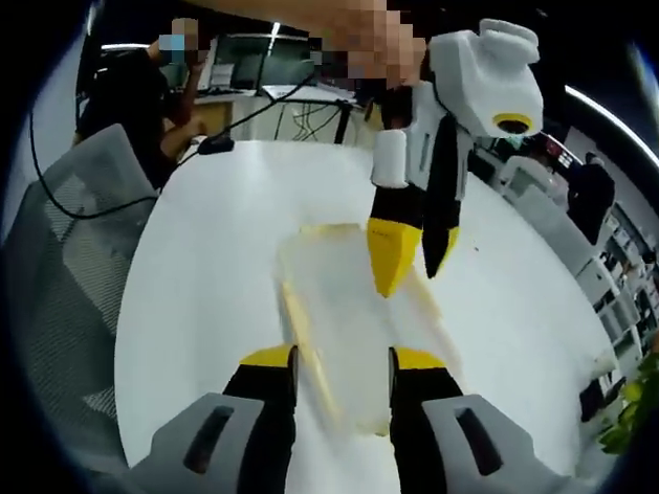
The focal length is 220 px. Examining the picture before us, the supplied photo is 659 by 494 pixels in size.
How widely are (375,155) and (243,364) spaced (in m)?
0.120

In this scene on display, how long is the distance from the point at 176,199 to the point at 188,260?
0.157 metres

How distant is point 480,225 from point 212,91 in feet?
6.845

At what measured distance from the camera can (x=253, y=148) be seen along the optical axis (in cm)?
52.2

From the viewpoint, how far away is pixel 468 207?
1.746ft

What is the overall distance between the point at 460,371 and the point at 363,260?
191 mm

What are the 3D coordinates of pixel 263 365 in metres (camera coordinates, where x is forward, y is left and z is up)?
(0.080, 0.028, -0.049)

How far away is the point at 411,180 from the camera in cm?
10.5

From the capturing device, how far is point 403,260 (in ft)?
0.386

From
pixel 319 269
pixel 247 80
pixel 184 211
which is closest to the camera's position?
pixel 319 269

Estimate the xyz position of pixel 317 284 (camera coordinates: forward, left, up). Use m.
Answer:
(0.250, 0.013, -0.042)

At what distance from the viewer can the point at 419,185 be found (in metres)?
0.111

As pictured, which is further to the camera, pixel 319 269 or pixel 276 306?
pixel 319 269

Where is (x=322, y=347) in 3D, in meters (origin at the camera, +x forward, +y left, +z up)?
(0.195, 0.008, -0.096)

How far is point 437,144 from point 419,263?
0.206 metres

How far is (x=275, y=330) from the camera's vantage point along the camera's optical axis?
0.200 meters

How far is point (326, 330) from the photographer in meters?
0.210

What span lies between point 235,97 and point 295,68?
4.058 metres

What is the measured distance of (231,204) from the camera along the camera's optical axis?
1.076 ft

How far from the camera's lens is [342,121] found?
0.804 m

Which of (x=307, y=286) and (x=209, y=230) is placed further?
(x=209, y=230)

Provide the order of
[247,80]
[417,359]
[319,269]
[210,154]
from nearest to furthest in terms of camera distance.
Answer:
1. [417,359]
2. [319,269]
3. [210,154]
4. [247,80]

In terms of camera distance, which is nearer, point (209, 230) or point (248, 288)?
point (248, 288)
